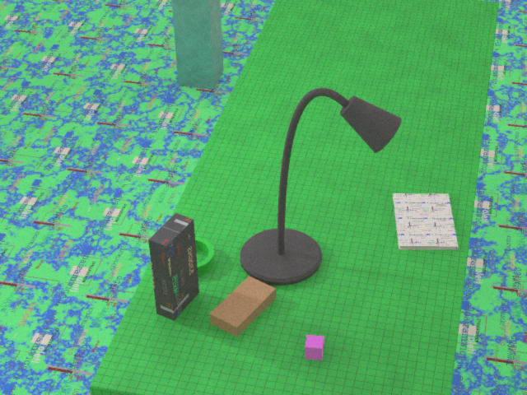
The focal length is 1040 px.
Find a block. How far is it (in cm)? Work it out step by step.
Location: (314, 347)
Endpoints: (313, 359), (315, 335)
Size in pixels = √((315 - 313)² + (359 - 335)²) = 24 px
Physical size ≈ 4.2 cm
Depth = focal length × physical size / size in pixels = 1040 × 4.2 / 24 = 182.0 cm
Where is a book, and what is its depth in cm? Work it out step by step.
Location: (424, 221)
Endpoints: (396, 221), (453, 221)
Size in pixels = 453 - 396 = 57 px
Physical size ≈ 11.6 cm
Depth = focal length × physical size / size in pixels = 1040 × 11.6 / 57 = 211.6 cm
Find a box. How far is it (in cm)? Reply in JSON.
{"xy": [174, 266], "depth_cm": 186.0}
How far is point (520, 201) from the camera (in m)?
3.64
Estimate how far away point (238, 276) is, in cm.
202.0
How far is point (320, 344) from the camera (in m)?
1.83
